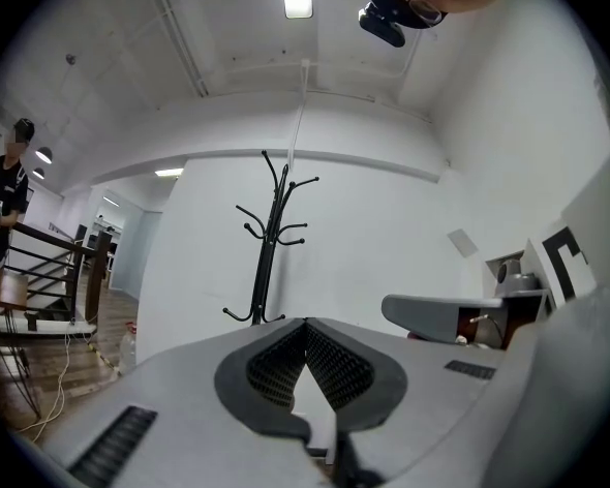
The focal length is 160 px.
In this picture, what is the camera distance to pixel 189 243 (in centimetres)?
96.6

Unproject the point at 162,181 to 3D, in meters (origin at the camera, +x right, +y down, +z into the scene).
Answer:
(-3.388, -1.461, 2.778)

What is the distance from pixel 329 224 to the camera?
3.222ft

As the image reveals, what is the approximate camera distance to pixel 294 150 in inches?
43.78

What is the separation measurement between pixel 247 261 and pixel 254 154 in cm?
90.4

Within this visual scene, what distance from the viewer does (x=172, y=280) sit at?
888mm

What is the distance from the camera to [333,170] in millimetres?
1115

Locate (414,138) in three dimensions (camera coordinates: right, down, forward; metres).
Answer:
(1.075, -1.032, 1.159)

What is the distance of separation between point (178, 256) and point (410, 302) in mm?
1293

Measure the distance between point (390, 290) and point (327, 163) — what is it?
100.9 centimetres

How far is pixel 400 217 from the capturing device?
992 millimetres

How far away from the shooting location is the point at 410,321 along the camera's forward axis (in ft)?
0.361

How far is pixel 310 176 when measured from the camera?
3.603 ft

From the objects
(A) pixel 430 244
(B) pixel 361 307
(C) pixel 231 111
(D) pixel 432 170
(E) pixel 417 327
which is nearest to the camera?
(E) pixel 417 327

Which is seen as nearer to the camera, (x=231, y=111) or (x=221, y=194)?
(x=221, y=194)

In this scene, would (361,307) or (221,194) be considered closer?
(361,307)

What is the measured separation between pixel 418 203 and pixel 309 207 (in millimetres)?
844

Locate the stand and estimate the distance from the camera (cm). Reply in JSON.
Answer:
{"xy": [269, 245], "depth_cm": 61.4}
